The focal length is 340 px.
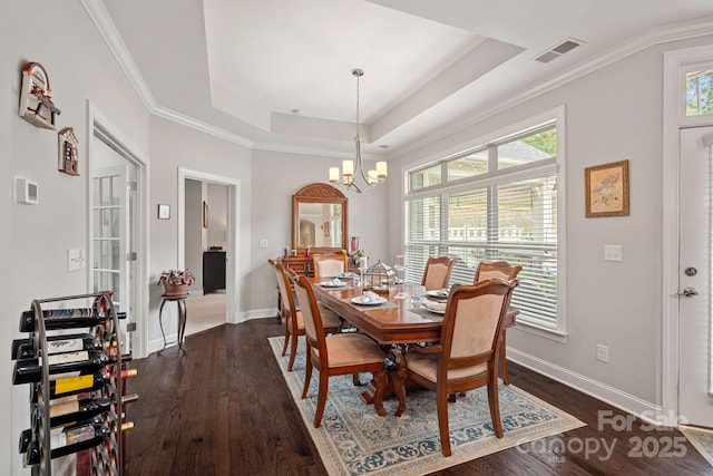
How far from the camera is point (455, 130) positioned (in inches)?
173

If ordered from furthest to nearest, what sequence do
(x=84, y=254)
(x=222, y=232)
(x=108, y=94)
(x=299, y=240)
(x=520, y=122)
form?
(x=222, y=232), (x=299, y=240), (x=520, y=122), (x=108, y=94), (x=84, y=254)

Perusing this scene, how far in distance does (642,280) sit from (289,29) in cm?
342

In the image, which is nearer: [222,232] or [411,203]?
[411,203]

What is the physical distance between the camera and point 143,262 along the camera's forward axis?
359cm

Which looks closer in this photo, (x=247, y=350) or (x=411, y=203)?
(x=247, y=350)

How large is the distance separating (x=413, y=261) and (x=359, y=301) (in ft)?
10.5

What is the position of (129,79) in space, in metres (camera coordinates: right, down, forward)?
(-2.00, -1.39, 2.98)

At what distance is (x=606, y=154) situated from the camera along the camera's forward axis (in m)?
2.67

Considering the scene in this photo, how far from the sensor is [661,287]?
2342 millimetres

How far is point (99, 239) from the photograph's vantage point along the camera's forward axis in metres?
3.44

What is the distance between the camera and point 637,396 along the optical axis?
96.2 inches

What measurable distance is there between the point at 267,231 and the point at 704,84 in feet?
16.2

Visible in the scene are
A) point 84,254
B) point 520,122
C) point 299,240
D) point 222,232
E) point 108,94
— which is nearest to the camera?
point 84,254

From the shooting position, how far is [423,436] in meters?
2.14

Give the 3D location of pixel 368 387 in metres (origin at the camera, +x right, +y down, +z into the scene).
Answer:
(0.09, 1.18, 2.68)

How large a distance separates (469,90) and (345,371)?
114 inches

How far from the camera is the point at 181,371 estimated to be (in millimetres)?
3223

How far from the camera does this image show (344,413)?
2.44 metres

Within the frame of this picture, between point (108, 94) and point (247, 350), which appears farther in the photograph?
point (247, 350)

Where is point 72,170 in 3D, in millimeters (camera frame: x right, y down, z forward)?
(-1562, -374, 1861)

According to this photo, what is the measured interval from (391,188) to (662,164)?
13.2 feet

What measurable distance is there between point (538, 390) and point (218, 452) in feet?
8.08
